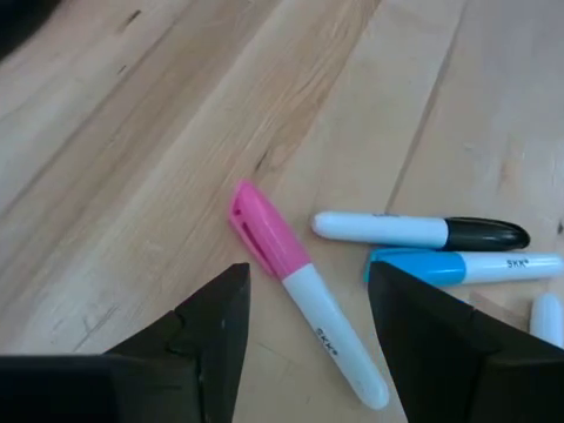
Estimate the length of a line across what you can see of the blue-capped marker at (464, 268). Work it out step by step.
Actual span ≈ 1.1 cm
Edges: (464, 283), (465, 253)
Apparent span = sqrt((465 - 464)^2 + (283 - 253)^2) = 30 px
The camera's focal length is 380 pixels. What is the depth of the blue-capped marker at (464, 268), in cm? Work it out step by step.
Depth = focal length * actual span / apparent span = 380 * 1.1 / 30 = 13.9 cm
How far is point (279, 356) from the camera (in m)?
0.127
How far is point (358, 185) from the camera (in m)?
0.159
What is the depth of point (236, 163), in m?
0.152
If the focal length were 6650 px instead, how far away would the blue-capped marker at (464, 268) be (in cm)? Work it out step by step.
Depth = focal length * actual span / apparent span = 6650 * 1.1 / 30 = 243.8 cm
